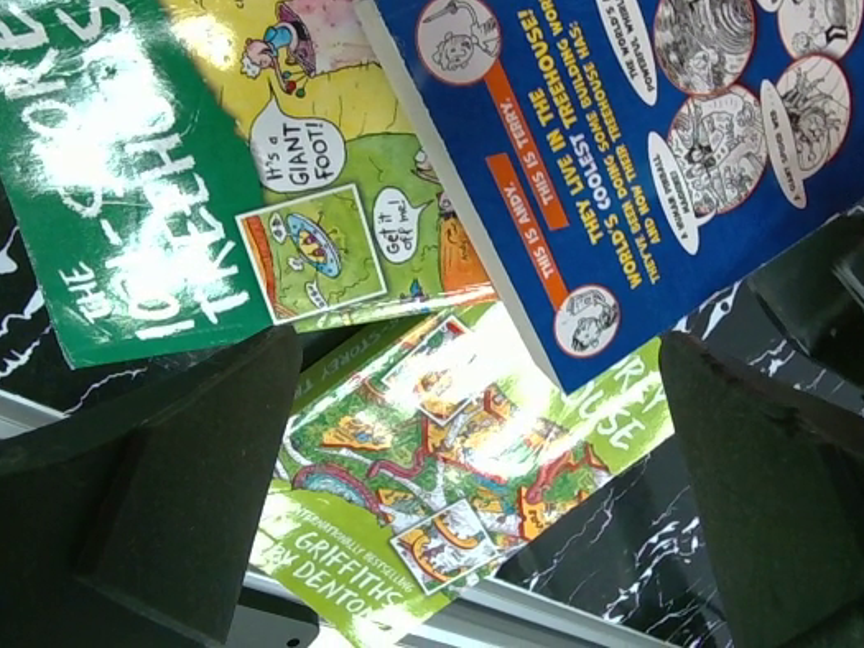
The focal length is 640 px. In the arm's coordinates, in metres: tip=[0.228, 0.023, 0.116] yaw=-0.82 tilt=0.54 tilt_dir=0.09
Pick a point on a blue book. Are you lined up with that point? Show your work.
Blue book: at (675, 68)
Going straight down, the gripper lands at: (403, 225)
Offset right in the image: about 0.080 m
Offset up in the image: about 0.052 m
Image right, in the arm's axes = (cos(yaw), sin(yaw)) = (cos(-0.82), sin(-0.82)) = (0.682, -0.731)
Image up, in the arm's axes = (-sin(yaw), cos(yaw)) = (0.731, 0.682)
Move = offset right * image right + offset up * image up = 0.080 * (0.682, -0.731) + 0.052 * (0.731, 0.682) = (0.093, -0.023) m
New position = tip + move = (0.228, 0.023) + (0.093, -0.023) = (0.321, 0.000) m
Length of the move = sqrt(0.093^2 + (-0.023)^2) = 0.096 m
Lined up (within 0.02 m)? 0.096 >= 0.02, so no
